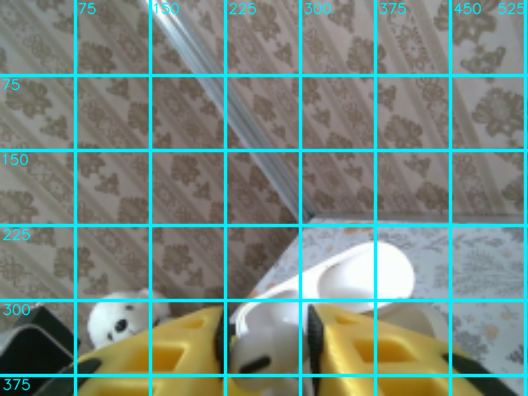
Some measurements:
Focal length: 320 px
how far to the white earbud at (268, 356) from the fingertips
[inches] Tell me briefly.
Around 0.5 inches, I'd say.
